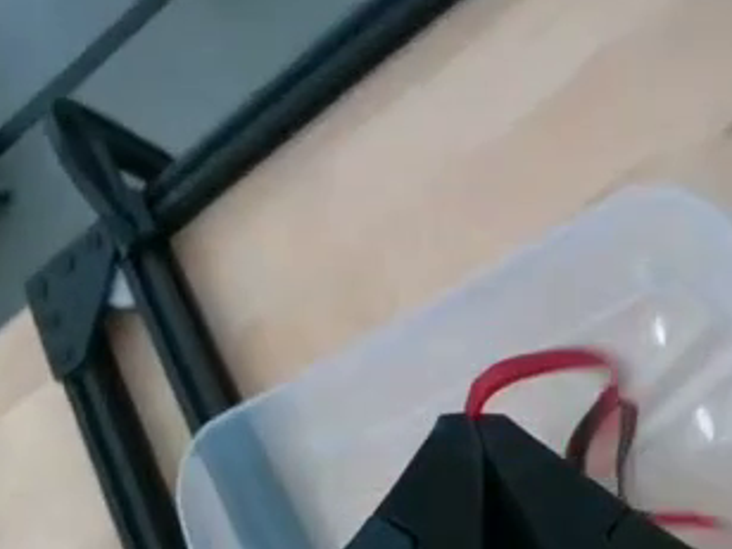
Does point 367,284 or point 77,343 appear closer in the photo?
point 367,284

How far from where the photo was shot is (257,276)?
375 mm

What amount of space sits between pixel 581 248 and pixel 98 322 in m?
0.232

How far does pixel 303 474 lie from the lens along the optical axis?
33.9 cm

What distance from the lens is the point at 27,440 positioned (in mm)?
413

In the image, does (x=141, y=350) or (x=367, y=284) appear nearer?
(x=367, y=284)

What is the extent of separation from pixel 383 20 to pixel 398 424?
186 millimetres

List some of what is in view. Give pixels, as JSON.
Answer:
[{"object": "red rubber band", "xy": [538, 367]}]

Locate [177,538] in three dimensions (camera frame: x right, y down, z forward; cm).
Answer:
(-8.7, 12.1, 35.2)

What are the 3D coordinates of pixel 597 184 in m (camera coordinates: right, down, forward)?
(0.095, -0.037, 0.315)

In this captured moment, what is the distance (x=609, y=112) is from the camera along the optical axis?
1.050ft

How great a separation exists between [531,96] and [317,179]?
10.7cm

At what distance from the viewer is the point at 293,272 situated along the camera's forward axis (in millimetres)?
367

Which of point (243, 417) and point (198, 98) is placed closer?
point (243, 417)

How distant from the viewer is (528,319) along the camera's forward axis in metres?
0.313

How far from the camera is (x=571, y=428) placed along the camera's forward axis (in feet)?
0.969

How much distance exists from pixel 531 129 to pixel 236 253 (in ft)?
0.503

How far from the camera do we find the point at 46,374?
417 mm
